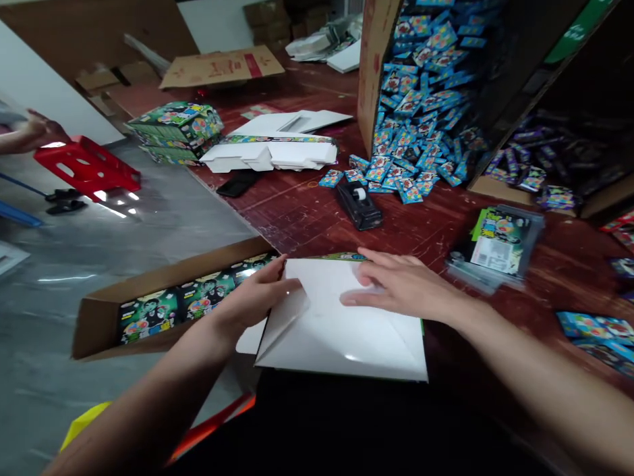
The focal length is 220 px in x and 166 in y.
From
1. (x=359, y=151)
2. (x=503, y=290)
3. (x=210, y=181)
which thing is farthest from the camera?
(x=359, y=151)

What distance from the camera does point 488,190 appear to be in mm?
550

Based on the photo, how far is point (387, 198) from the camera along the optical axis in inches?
22.23

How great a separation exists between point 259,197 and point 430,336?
0.567 meters

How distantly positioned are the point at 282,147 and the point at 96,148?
2.114 metres

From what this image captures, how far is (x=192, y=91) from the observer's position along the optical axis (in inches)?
48.48

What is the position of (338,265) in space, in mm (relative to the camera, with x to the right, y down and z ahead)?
(34, 56, 343)

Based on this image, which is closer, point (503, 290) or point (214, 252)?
point (503, 290)

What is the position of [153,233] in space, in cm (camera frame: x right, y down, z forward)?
(-114.2, -4.7, 147.8)

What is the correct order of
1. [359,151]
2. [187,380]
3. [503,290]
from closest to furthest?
[187,380] → [503,290] → [359,151]

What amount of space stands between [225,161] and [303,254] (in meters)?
0.454

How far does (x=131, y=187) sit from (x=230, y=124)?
4.561 ft

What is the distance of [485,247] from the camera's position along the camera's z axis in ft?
1.383

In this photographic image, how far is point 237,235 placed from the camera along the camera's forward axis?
54.17 inches

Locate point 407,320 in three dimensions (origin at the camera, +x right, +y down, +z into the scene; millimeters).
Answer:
(123, 149, 297)

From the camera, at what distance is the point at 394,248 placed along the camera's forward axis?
472 mm

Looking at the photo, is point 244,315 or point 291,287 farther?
point 291,287

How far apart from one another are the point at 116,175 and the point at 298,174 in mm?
1852

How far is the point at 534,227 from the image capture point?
450 mm

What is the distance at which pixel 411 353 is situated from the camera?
0.272 m

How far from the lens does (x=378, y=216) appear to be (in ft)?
1.544

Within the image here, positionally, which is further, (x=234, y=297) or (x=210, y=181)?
(x=210, y=181)

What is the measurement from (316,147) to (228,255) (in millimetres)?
552
